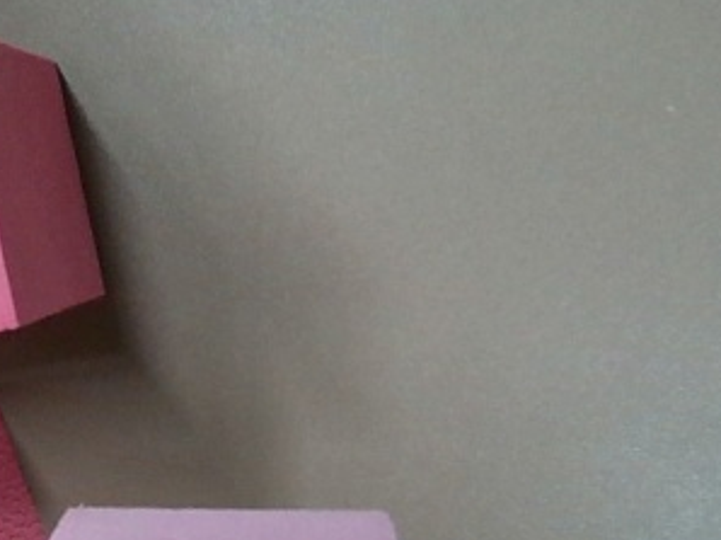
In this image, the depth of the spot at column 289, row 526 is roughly 15.2 cm.
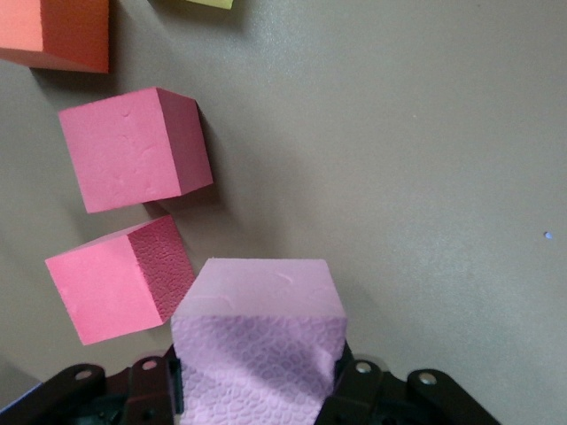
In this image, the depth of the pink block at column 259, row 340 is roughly 11.7 cm.
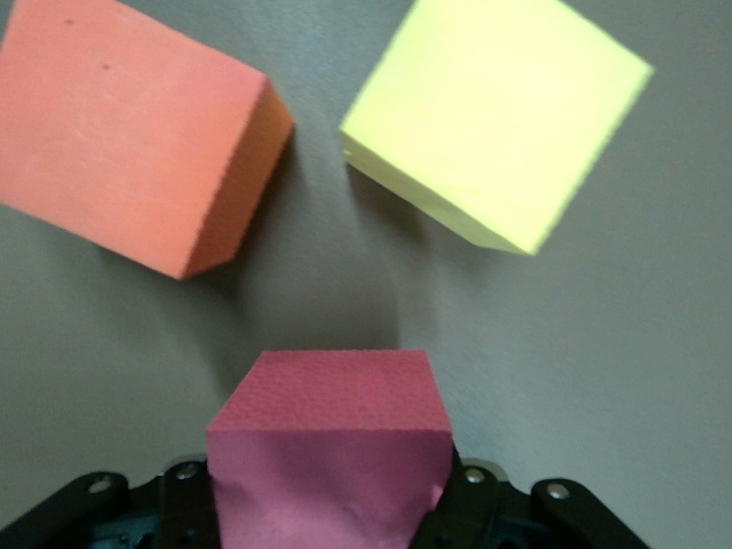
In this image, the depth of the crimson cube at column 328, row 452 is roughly 11.0 cm.
